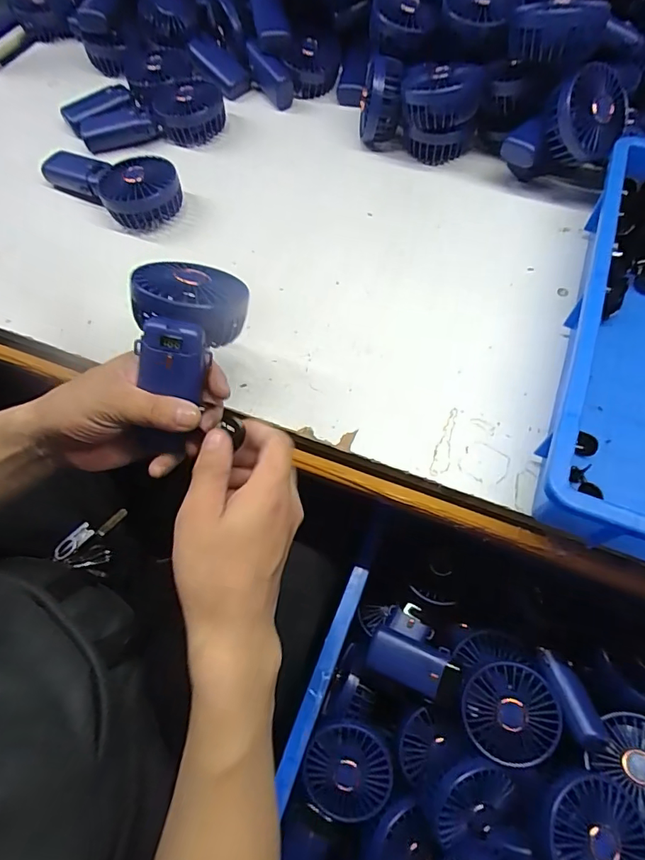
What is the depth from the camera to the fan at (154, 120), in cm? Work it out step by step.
Opposite edges: (65, 113), (224, 102)
True size across the view ≈ 20.8 cm
Apparent size = √((224 − 65)² + (113 − 102)²) = 159 px
Focal length ≈ 470 px
Distance = focal length × true size ÷ apparent size = 470 × 20.8 ÷ 159 = 61.5 cm
